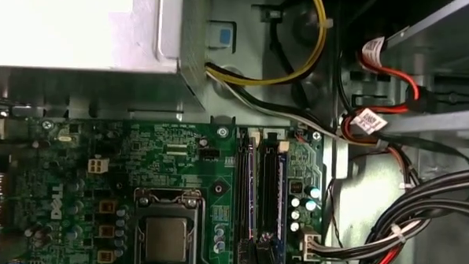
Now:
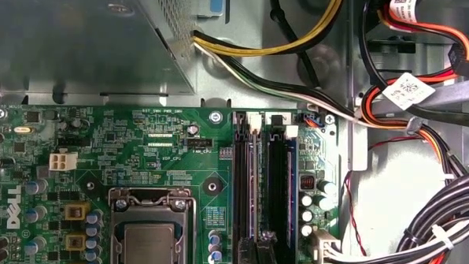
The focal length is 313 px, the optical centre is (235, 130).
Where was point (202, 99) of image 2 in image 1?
[211, 116]
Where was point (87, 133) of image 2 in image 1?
[117, 142]
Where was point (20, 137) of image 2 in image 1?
[63, 144]
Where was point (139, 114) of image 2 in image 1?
[160, 128]
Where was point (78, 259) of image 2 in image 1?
[108, 245]
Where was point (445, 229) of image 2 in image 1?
[401, 227]
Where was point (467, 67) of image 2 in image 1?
[414, 105]
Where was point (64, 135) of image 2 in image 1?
[100, 144]
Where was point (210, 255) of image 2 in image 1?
[215, 245]
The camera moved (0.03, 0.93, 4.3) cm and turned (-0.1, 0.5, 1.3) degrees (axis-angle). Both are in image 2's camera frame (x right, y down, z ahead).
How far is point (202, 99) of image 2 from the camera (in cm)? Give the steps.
Same point in image 1: (211, 116)
Lens distortion: small
Corrected for the turn = (211, 116) rotated by (0.1, -0.5, -1.3) degrees = (208, 116)
Disparity in y = 116 - 99 = 17 px
Pixels from centre = 116 - 130 = -14 px
Depth = (focal length * move down - pixels from centre * move ahead) / disparity = (313 * 0.93 - (-14) * 4.3) / 17 = (291.09 - (-60.2)) / 17 = 351.29 / 17 = 20.7 cm
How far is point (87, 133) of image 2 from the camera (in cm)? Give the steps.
Same point in image 1: (117, 142)
Lens distortion: small
Corrected for the turn = (117, 142) rotated by (0.1, -0.5, -1.3) degrees = (114, 144)
Disparity in x = 114 - 87 = 27 px
Pixels from centre = 114 - 235 = -121 px
Depth = (focal length * move right - pixels from centre * move ahead) / disparity = (313 * 0.03 - (-121) * 4.3) / 27 = (9.39 - (-520.3)) / 27 = 529.69 / 27 = 19.6 cm
